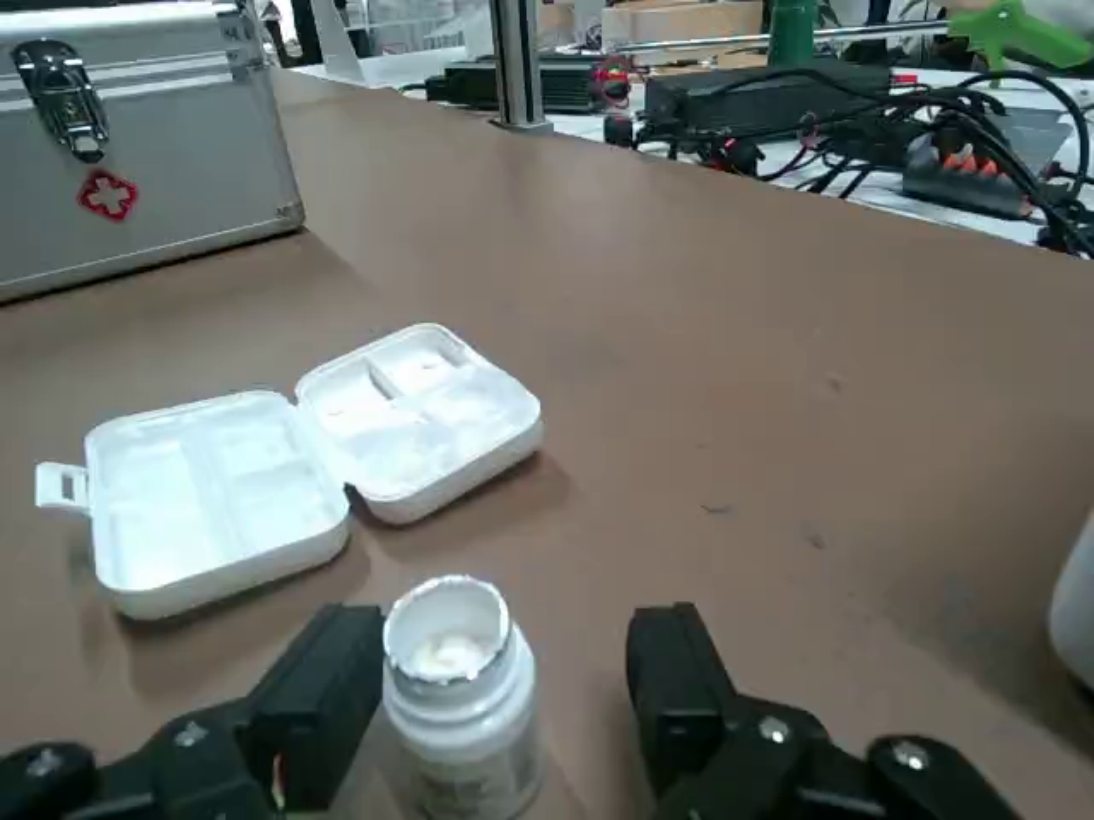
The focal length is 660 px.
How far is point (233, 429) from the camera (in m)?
0.269
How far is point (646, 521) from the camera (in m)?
0.233
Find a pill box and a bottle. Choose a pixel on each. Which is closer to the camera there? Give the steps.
Pill box: at (291, 451), depth ≈ 25.6 cm
Bottle: at (447, 685), depth ≈ 12.8 cm
Compare the depths: 12.8 < 25.6
Closer to the camera: bottle
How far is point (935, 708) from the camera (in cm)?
16.9
